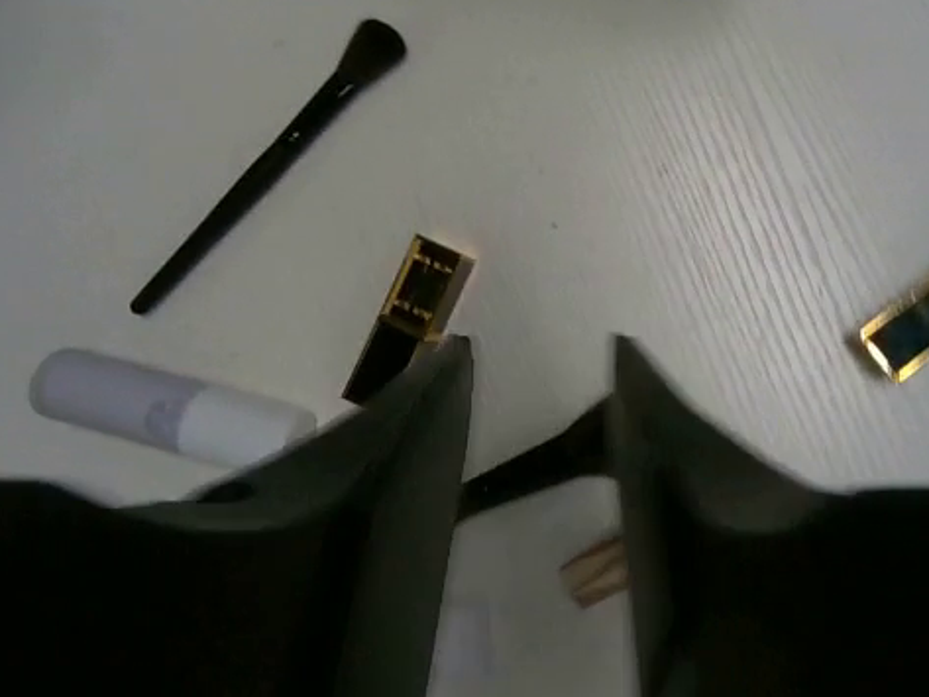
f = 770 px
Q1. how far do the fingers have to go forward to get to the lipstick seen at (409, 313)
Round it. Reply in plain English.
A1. Counting only the direction the gripper points, the lipstick seen at (409, 313) is ahead of the jaw tips by 10 centimeters.

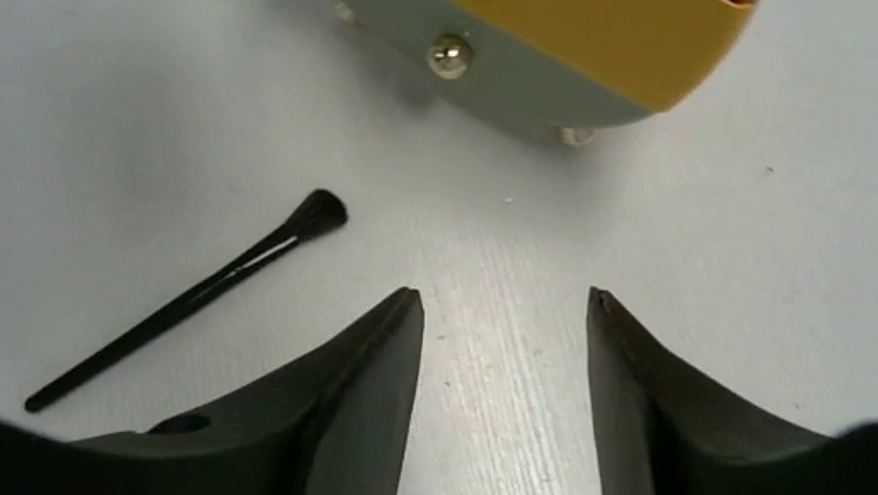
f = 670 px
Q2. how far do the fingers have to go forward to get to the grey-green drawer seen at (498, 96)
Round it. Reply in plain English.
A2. Counting only the direction the gripper points, the grey-green drawer seen at (498, 96) is ahead of the jaw tips by 21 centimeters.

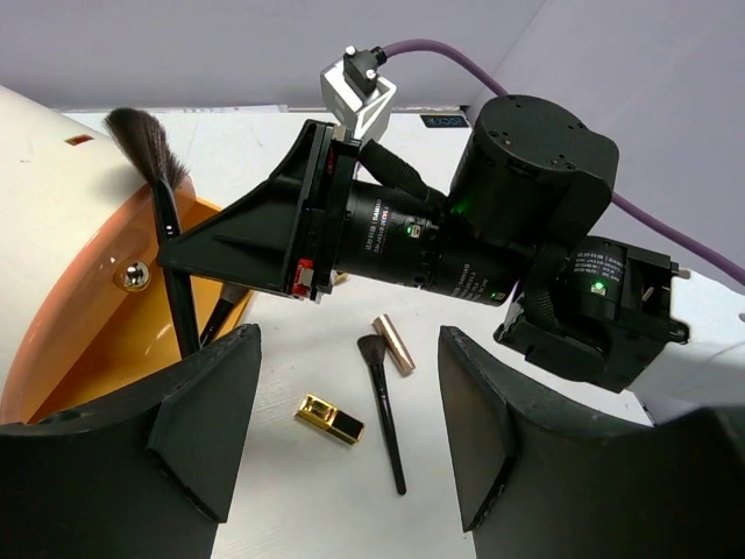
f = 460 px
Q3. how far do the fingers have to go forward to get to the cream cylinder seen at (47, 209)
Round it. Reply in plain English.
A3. Counting only the direction the gripper points, the cream cylinder seen at (47, 209) is ahead of the jaw tips by 12 centimeters.

